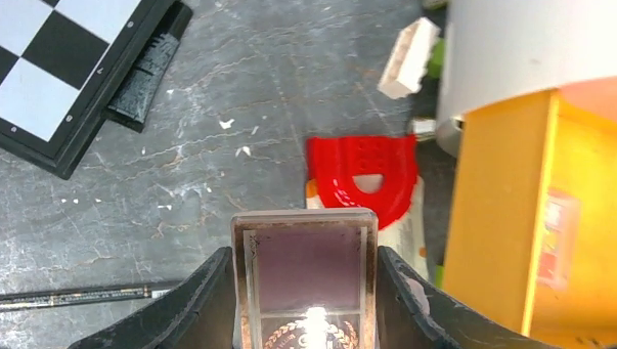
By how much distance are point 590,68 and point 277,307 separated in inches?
7.65

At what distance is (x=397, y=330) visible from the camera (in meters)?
0.103

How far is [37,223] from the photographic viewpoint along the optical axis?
28.8 cm

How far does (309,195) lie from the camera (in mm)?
359

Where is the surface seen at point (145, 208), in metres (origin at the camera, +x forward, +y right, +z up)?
(0.314, -0.116, -0.024)

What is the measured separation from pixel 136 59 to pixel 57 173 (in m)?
0.092

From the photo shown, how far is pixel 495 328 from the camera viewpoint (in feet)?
0.264

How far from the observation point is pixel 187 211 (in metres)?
0.325

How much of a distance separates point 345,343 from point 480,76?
0.206 metres

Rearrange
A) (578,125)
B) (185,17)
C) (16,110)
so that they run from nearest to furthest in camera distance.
(16,110), (185,17), (578,125)

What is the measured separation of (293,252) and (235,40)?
24.7 cm

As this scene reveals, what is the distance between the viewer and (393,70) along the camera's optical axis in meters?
0.391

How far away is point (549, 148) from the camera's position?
23.3 cm

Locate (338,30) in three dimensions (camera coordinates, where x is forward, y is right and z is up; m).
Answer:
(0.385, 0.025, 0.122)

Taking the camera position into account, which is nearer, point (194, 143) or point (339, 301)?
point (339, 301)

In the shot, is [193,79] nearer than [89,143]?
No

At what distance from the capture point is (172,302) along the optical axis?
95mm

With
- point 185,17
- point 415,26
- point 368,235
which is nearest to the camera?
point 368,235

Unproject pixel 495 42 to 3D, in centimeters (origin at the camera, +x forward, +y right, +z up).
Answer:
(27.9, 11.7, 8.2)

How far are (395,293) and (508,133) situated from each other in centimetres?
18.9

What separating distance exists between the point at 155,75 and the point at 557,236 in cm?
31.4

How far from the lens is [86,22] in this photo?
0.275m

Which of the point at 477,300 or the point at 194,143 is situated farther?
the point at 194,143
